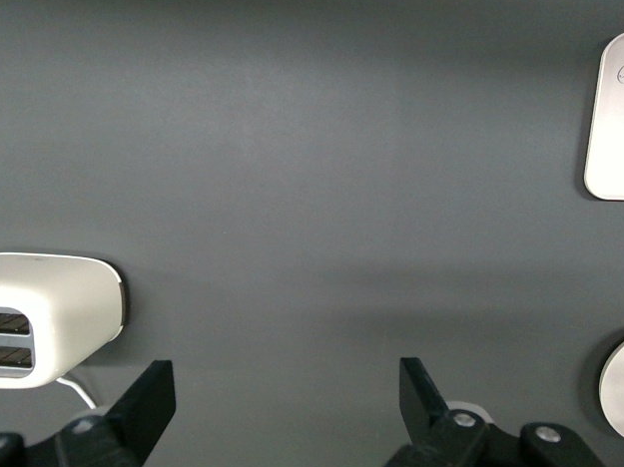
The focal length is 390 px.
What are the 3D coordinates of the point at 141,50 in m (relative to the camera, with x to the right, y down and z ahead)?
(-0.241, -0.258, 0.544)

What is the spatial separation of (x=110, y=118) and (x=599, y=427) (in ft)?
2.91

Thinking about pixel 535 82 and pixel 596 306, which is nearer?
pixel 535 82

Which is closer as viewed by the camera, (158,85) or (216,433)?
(158,85)

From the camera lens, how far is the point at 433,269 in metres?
0.58

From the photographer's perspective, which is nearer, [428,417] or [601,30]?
[428,417]

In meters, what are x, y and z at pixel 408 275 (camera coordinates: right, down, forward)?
(0.145, 0.064, 0.578)

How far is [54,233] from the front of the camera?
0.59 metres

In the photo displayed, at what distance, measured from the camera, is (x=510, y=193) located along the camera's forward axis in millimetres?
555

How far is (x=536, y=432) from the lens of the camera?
0.321ft

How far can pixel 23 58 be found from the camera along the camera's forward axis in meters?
0.55

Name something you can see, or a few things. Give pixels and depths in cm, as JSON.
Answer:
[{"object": "toaster", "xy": [50, 314], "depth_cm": 44.0}]

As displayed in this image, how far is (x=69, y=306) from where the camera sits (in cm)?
46.6

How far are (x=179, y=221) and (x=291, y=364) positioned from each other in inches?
11.08

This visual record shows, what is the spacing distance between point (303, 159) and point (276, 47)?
0.516 ft

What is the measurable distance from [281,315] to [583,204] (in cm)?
47.3

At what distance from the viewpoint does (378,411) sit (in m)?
0.61

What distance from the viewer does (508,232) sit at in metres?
0.56
